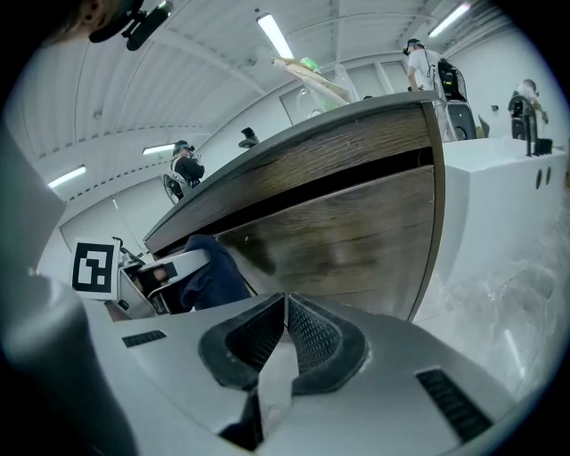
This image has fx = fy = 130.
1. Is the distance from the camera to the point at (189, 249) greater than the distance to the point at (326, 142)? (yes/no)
Yes
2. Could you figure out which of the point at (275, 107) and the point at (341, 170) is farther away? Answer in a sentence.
Of the point at (275, 107) and the point at (341, 170), the one with the larger depth is the point at (275, 107).
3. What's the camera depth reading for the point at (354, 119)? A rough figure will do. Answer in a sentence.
Along the camera's viewing axis, the point at (354, 119) is 111 millimeters out.
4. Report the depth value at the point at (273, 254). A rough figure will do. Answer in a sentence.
From the lens, the point at (273, 254) is about 232 millimeters away.
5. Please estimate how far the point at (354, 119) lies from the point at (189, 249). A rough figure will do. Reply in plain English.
Straight-line distance, the point at (354, 119) to the point at (189, 249): 277 millimeters.
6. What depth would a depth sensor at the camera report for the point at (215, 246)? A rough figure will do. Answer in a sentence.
The picture puts the point at (215, 246) at a depth of 206 millimeters.
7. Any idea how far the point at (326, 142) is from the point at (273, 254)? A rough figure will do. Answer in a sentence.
The point at (326, 142) and the point at (273, 254) are 185 millimeters apart.
